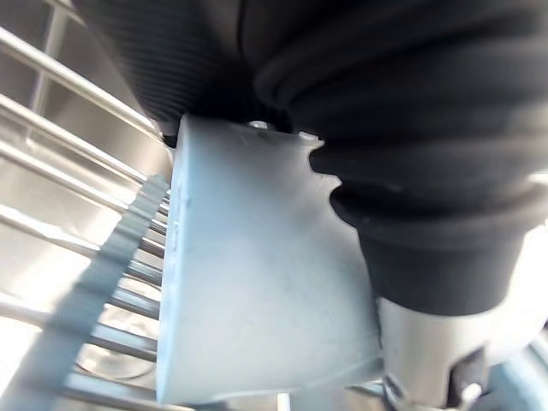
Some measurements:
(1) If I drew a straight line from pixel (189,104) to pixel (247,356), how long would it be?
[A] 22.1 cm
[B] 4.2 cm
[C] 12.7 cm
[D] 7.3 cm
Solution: D
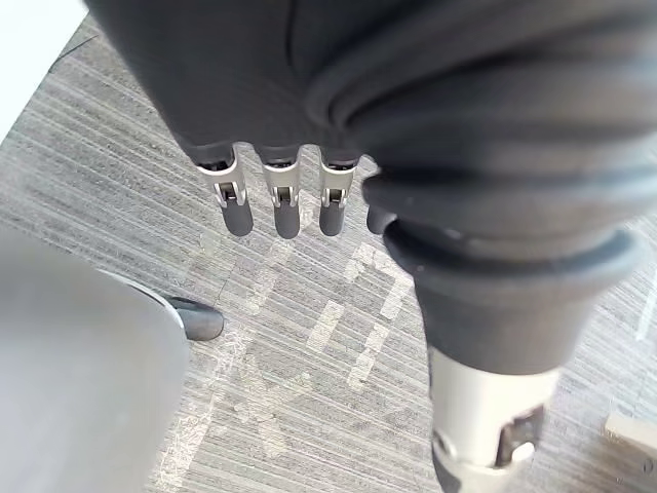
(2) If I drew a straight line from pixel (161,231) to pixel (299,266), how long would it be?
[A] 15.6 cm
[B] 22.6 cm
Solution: B
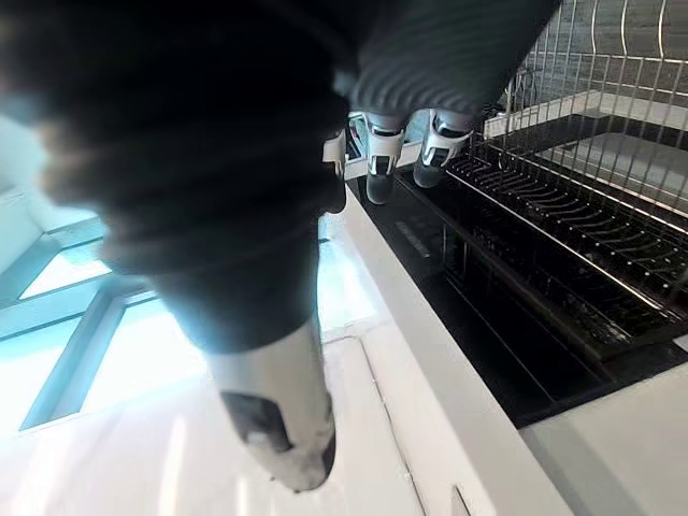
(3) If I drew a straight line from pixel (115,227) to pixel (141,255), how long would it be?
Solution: 0.7 cm
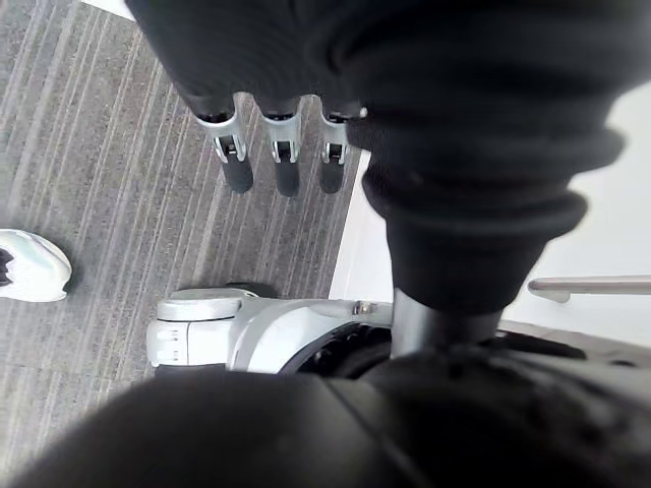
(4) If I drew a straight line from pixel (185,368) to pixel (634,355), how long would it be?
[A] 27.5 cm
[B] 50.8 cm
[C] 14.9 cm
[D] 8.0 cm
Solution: A
